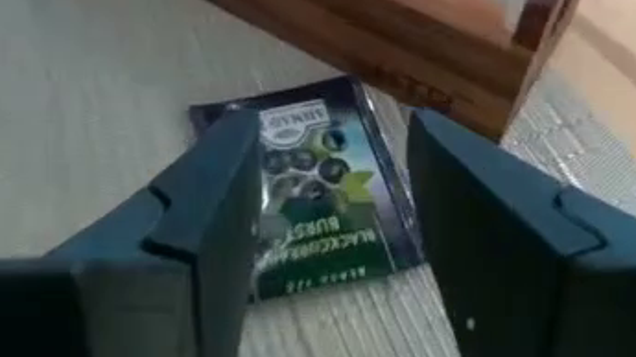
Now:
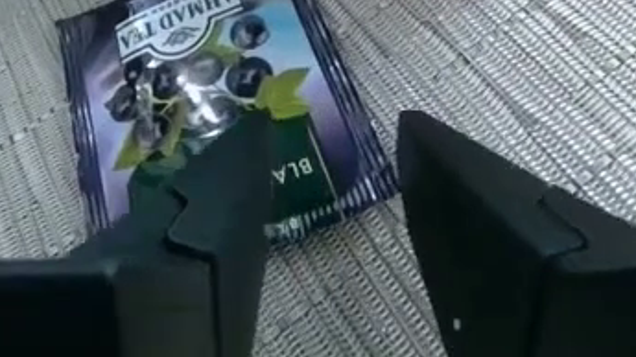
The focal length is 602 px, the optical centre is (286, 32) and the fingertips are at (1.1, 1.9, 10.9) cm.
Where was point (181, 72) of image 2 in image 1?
[286, 159]
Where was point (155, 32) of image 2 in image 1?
[267, 127]
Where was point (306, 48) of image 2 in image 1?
[372, 160]
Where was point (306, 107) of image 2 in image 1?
[372, 198]
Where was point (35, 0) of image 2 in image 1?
[170, 78]
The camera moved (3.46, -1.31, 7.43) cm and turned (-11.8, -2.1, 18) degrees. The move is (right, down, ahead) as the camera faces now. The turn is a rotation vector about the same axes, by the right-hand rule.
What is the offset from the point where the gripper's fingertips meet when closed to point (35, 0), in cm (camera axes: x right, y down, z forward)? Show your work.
Same point in image 1: (170, 78)
Lens distortion: small
With the camera's turn undone = (170, 78) rotated by (11.8, 2.1, -18) degrees = (193, -14)
Parallax in x = 193 - 35 = 158 px
Pixels from centre = 193 - 286 = -93 px
Depth = (focal length * move right - pixels from centre * move ahead) / parallax = (602 * 3.46 - (-93) * 7.43) / 158 = (2082.92 - (-690.99)) / 158 = 2773.91 / 158 = 17.6 cm
Right of the camera = (x - centre x) * depth / focal length = (35 - 286) * 17.6 / 602 = -7.3 cm
Down from the camera = (y - centre y) * depth / focal length = (0 - 32) * 17.6 / 602 = -0.9 cm
Offset = (right, down, depth) - fingertips = (-7.3, -0.9, 17.6) - (1.1, 1.9, 10.9) = (-8.4, -2.8, 6.7) cm
Would closing now pinch that exact spot? no
